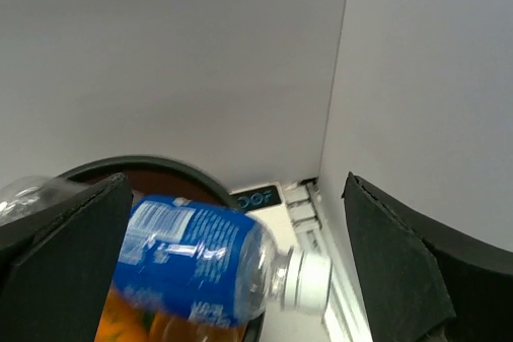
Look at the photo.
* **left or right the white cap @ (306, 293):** Right.
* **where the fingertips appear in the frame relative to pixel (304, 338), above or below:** Above.
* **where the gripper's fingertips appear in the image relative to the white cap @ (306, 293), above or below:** Above.
